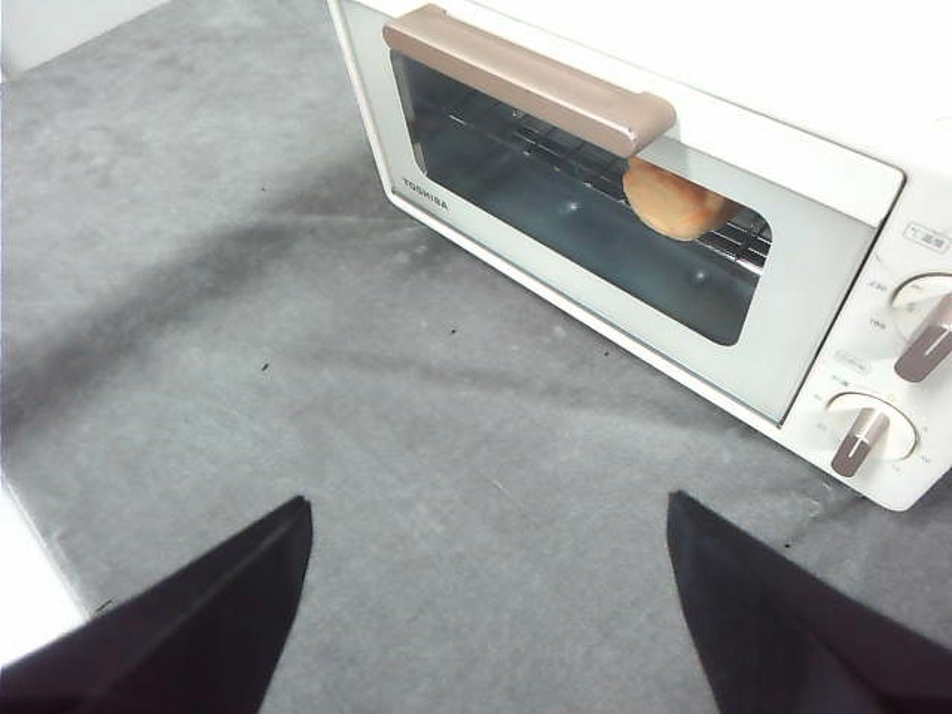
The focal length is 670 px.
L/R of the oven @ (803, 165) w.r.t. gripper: right
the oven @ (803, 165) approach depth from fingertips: 13.3cm
